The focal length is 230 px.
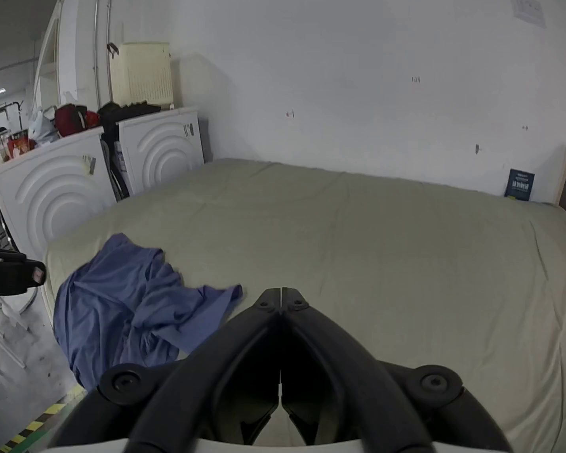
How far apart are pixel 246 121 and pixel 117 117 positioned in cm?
75.4

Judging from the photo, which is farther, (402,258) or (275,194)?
(275,194)

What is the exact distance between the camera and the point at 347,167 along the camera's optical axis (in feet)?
3.660

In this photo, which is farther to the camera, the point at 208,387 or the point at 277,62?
the point at 277,62

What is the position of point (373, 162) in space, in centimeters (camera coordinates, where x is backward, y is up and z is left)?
(-104.0, 31.3, -45.7)

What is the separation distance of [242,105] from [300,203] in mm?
855

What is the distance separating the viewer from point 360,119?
0.962 meters

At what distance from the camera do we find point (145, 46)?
904mm

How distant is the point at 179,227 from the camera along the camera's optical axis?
0.634 meters

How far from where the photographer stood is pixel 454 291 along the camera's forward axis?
1.216ft

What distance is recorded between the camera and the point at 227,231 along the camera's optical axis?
2.017ft

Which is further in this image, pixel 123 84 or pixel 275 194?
pixel 123 84

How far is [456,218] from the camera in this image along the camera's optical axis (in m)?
0.600

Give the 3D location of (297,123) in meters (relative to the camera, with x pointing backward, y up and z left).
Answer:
(-1.120, 0.549, -0.080)

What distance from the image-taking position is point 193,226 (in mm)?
639

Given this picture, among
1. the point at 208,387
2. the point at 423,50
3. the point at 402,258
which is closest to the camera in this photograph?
the point at 208,387

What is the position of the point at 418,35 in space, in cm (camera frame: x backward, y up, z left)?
(-62.2, 81.9, -61.4)

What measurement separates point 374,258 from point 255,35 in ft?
4.155

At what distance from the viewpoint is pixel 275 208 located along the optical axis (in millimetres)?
713

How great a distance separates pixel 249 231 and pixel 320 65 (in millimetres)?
893

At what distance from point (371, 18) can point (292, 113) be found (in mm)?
653

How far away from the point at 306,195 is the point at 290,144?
1.754 feet

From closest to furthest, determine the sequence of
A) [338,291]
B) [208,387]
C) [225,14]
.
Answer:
[208,387] < [338,291] < [225,14]
